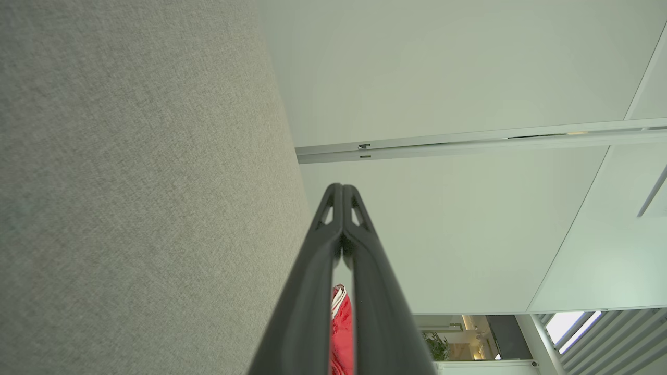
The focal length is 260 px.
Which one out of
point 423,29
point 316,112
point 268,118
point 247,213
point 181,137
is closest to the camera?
point 181,137

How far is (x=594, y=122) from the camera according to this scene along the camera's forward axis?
638mm

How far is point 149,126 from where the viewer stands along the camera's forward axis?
0.153m

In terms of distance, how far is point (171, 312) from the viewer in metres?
0.165

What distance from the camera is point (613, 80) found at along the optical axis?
0.576 metres

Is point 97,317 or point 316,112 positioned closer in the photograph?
point 97,317

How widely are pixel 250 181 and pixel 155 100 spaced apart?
4.88 inches

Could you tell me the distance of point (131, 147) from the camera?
0.463 ft

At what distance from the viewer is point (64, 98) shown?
110 millimetres

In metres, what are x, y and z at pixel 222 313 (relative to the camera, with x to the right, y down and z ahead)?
(-0.093, 0.115, 0.213)

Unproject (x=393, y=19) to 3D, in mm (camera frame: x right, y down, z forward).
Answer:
(133, -344, 544)

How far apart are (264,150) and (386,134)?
1.526 feet

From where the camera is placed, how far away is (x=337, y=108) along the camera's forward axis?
0.674 metres

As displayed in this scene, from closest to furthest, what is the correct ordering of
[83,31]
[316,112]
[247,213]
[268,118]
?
1. [83,31]
2. [247,213]
3. [268,118]
4. [316,112]

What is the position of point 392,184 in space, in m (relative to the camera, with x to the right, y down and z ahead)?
(0.188, 0.018, 0.797)

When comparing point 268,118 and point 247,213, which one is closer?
point 247,213

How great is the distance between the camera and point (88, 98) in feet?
0.393

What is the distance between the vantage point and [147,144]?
0.496 ft

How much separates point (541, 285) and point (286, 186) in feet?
3.964

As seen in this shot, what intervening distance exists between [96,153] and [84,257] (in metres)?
0.051

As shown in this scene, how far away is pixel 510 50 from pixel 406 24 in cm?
25.5

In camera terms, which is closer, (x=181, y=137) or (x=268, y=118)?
(x=181, y=137)

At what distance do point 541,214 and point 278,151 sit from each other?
90.0cm
